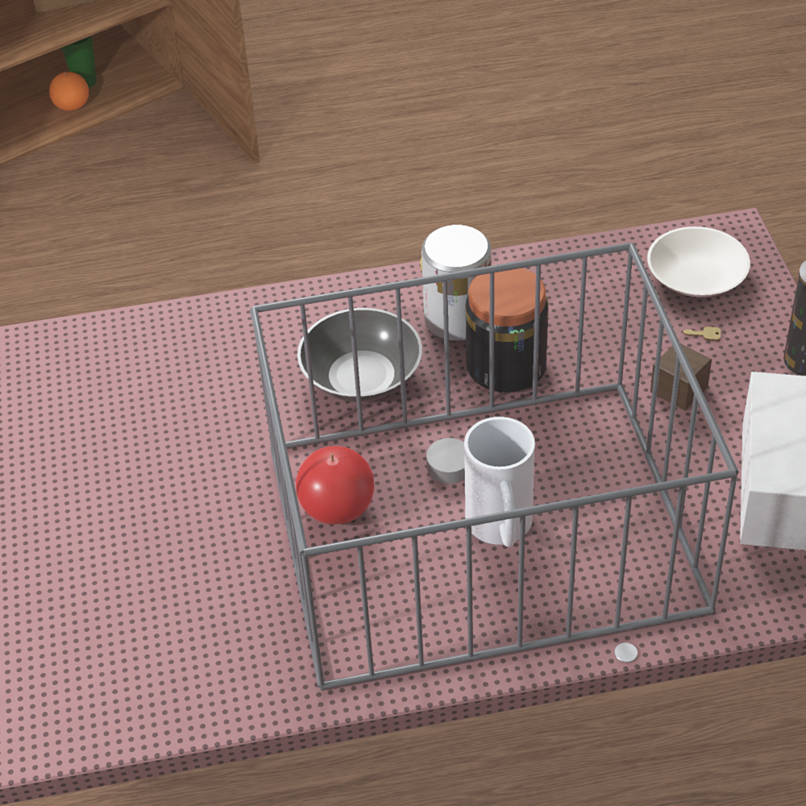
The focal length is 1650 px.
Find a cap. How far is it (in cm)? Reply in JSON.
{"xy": [446, 460], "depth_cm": 166.0}
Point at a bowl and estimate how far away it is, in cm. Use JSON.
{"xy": [698, 261], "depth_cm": 186.9}
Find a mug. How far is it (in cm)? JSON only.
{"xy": [499, 482], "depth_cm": 153.9}
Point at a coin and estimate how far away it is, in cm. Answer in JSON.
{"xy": [625, 652], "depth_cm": 151.3}
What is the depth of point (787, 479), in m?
1.55
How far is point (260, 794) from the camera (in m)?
2.25
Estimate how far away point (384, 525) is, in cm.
162.9
